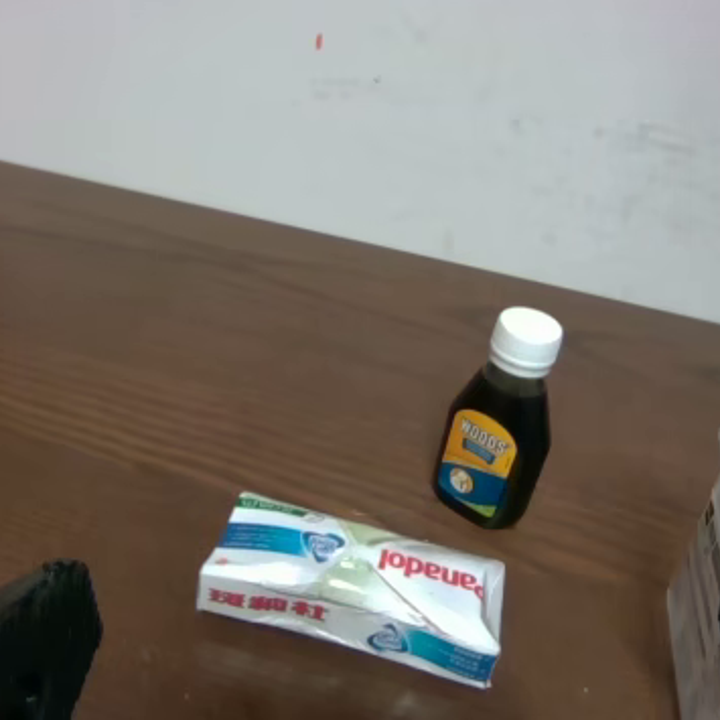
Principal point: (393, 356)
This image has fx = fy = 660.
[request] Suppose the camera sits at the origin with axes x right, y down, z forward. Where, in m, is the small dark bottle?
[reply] (0.048, 0.042, 0.314)
